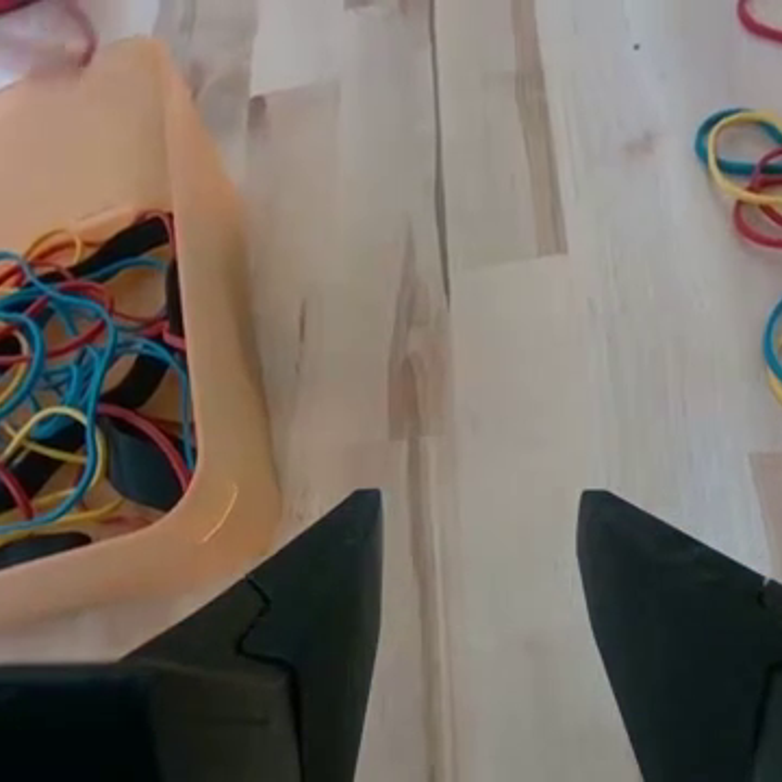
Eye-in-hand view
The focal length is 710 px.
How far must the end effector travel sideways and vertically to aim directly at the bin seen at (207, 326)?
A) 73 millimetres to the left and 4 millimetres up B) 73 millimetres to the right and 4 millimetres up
A
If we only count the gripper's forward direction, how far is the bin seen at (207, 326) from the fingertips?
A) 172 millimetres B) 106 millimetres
B
